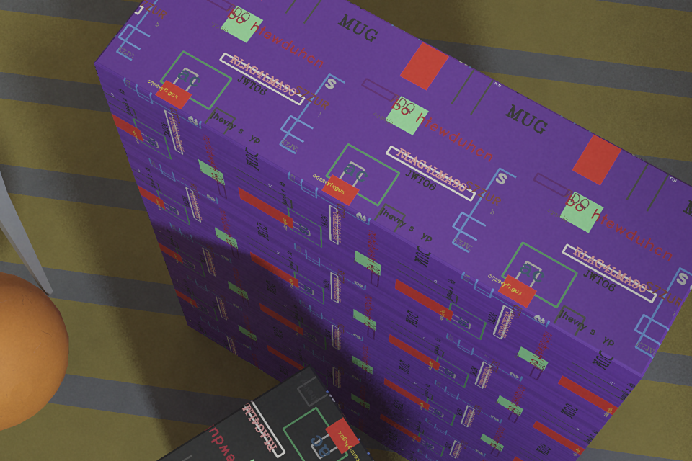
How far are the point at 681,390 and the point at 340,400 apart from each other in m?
0.174

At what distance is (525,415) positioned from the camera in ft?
1.560

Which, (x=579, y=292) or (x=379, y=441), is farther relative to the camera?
(x=379, y=441)

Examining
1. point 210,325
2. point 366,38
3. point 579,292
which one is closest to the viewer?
point 579,292

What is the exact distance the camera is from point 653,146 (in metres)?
0.711

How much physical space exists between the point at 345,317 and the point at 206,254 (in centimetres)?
7.1

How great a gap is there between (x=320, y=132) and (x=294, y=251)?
70 mm

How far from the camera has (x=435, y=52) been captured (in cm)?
41.8

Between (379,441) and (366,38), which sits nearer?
(366,38)

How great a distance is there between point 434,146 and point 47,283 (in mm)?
219

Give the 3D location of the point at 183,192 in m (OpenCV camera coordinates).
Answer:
(-0.059, -0.014, 0.481)

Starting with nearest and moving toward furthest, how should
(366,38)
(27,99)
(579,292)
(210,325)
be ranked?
(579,292), (366,38), (210,325), (27,99)

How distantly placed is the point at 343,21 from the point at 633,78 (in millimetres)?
343

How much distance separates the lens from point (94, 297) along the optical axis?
67.9cm

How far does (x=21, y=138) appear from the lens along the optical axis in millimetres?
711

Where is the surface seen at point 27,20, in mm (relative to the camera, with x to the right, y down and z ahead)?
(-177, -116, 738)

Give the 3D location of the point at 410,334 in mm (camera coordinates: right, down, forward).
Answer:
(23, 37, 471)

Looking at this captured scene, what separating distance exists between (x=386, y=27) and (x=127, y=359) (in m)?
0.304

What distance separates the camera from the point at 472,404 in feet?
1.646

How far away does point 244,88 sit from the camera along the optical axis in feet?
1.355

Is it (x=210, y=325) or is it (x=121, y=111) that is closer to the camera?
(x=121, y=111)

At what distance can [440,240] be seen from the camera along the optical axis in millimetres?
395

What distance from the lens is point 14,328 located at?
20.81 inches
